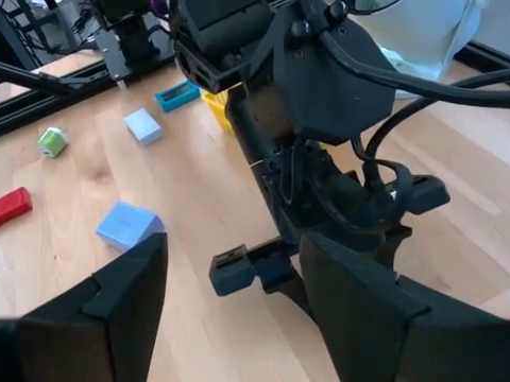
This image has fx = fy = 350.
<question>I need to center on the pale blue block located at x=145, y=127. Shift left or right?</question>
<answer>left</answer>
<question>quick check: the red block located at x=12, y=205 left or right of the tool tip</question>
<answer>left</answer>
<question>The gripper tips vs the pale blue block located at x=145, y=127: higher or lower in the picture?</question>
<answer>lower</answer>
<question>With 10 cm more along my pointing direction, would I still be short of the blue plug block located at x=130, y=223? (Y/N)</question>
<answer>Y</answer>
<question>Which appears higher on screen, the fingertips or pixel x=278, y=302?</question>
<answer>the fingertips</answer>
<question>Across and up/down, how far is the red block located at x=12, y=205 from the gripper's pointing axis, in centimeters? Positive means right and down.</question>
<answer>-26.2, 11.9</answer>
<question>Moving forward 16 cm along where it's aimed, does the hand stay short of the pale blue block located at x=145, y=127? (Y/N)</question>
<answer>Y</answer>
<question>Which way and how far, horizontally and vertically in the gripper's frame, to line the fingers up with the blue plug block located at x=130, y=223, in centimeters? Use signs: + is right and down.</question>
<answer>-9.2, 10.6</answer>
